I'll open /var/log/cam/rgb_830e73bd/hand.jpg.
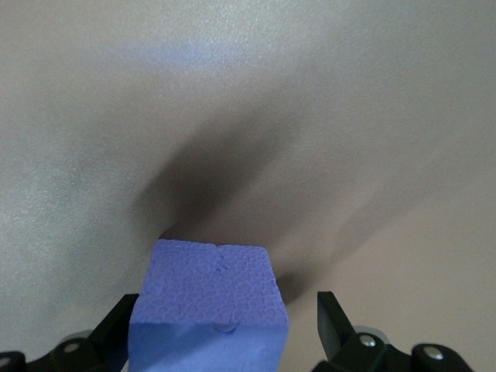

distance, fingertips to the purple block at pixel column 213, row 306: 5.0 centimetres
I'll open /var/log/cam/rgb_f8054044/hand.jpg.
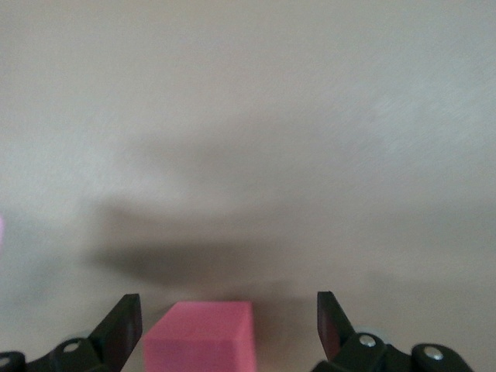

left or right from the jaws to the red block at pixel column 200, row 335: left
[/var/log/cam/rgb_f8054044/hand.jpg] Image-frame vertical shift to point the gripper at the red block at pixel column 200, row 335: down
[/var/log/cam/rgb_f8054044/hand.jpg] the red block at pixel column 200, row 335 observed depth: 16.3 centimetres
